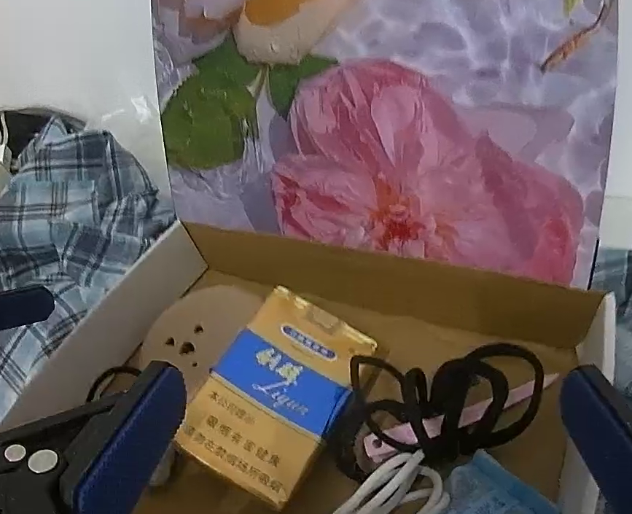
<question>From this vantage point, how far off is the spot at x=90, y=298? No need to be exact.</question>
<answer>27 cm</answer>
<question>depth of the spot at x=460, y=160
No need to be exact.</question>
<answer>20 cm</answer>
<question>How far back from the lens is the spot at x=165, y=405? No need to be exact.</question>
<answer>10 cm</answer>
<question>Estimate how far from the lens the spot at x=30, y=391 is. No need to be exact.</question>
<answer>19 cm</answer>
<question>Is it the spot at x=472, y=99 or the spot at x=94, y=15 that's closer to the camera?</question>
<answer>the spot at x=472, y=99</answer>
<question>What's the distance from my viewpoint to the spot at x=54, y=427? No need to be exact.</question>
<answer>11 cm</answer>
